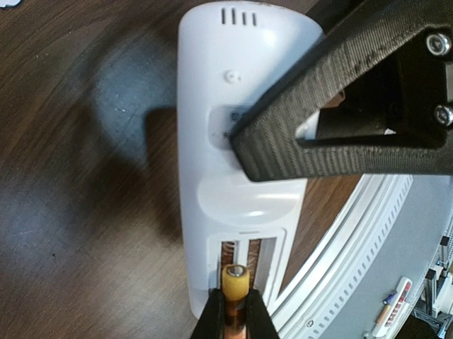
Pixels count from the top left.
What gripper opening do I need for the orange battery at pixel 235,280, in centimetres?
1.1 cm.
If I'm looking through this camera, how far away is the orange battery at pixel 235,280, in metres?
0.082 m.
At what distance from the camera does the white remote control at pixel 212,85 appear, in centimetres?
5.5 cm.
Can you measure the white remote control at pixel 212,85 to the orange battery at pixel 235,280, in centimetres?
6.7 cm.
